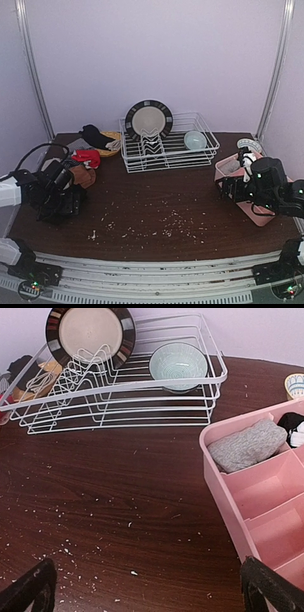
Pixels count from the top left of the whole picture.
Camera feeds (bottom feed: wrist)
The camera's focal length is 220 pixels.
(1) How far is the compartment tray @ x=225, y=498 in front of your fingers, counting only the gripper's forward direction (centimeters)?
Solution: Around 11.5 cm.
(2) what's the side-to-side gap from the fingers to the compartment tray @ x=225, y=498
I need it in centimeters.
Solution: Right: 8.1 cm.
